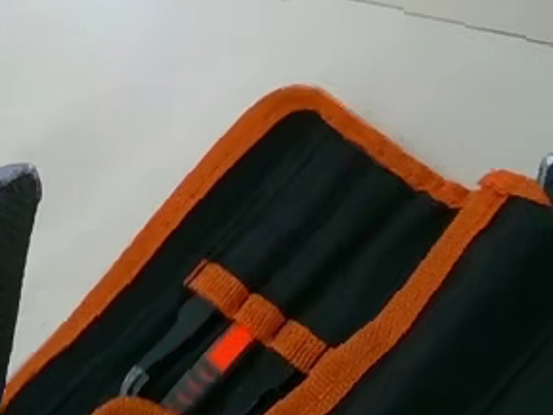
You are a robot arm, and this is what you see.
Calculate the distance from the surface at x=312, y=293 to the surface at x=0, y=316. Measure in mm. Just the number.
164

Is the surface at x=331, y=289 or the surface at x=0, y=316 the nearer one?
surface at x=0, y=316

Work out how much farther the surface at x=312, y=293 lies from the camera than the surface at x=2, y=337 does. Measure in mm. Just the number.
158

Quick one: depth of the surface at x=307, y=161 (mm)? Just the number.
271

